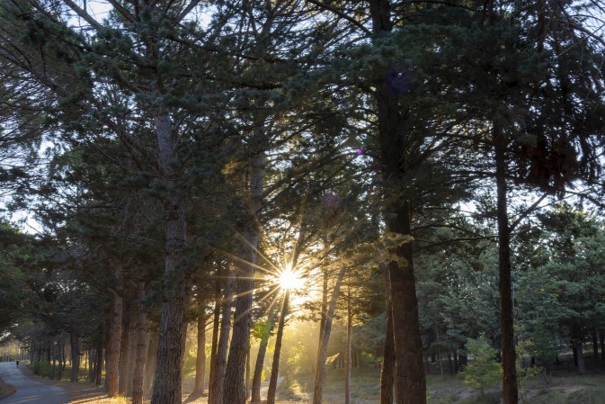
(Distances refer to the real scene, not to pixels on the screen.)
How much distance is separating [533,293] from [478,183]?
30720 millimetres

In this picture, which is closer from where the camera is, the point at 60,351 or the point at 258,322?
the point at 258,322

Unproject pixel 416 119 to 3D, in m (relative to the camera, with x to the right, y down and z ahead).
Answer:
(1.69, -1.22, 8.22)

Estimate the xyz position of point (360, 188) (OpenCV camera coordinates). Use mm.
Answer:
(769, -179, 7415)

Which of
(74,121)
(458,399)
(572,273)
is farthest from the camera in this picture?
(572,273)

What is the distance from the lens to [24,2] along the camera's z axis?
37.9 ft

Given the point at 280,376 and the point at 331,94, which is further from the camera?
the point at 280,376

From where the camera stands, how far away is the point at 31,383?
48.0 metres

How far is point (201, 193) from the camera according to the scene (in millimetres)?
7907

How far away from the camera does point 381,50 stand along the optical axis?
6.09 metres

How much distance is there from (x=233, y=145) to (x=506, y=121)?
355 centimetres

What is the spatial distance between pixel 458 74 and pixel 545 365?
42699 mm

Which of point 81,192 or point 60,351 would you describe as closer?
point 81,192

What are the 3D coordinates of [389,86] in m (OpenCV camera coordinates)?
(1.26, -1.65, 8.01)

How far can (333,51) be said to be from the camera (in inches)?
274

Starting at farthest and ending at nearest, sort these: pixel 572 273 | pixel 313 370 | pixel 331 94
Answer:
1. pixel 313 370
2. pixel 572 273
3. pixel 331 94

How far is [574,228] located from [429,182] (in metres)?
3.99

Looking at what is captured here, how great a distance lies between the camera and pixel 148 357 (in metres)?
40.6

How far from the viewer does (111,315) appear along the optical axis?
29474mm

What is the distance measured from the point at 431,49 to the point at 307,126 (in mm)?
2101

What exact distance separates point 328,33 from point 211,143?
2.86 m

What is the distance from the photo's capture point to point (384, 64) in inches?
250

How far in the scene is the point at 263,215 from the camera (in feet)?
26.6
